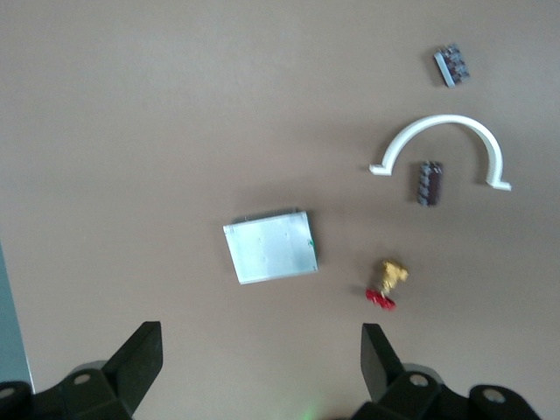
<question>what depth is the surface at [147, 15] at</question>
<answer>About 18.4 in</answer>
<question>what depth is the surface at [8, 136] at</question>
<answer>About 21.1 in</answer>
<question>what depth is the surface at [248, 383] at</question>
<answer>About 26.1 in</answer>
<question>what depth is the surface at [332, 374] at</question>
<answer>About 25.3 in</answer>
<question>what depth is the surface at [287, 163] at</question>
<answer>About 20.5 in</answer>
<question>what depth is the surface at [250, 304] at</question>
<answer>About 23.8 in</answer>
